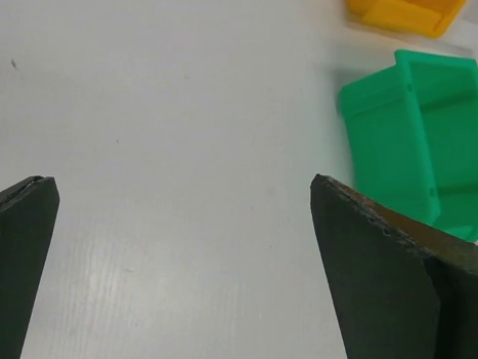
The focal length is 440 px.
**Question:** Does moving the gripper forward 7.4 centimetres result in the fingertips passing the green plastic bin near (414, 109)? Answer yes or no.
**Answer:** no

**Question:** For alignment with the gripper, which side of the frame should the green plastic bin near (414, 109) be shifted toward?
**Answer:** left

